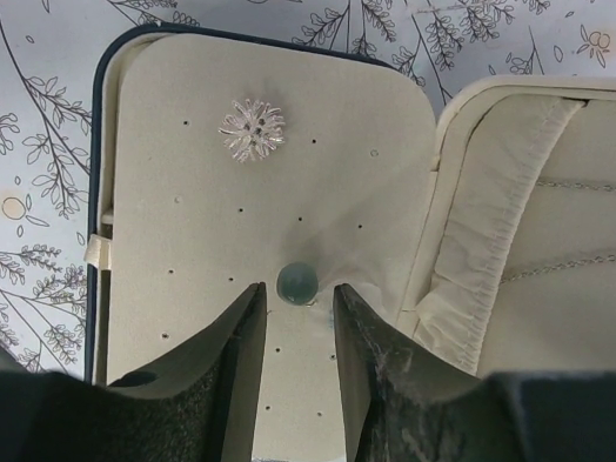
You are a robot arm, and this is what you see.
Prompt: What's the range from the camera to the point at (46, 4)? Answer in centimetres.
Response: In camera coordinates, the point at (46, 4) has a depth of 16.2 cm.

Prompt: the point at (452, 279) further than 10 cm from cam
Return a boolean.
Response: true

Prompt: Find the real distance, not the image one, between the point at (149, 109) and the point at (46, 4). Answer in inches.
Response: Going straight from the point at (149, 109) to the point at (46, 4) covers 2.5 in.

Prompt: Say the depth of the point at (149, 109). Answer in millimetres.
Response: The distance between the lens and the point at (149, 109) is 144 mm.

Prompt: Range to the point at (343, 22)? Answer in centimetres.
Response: From the viewpoint of this photo, the point at (343, 22) is 17.2 cm away.

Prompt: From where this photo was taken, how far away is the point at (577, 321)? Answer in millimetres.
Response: Looking through the camera, the point at (577, 321) is about 126 mm away.

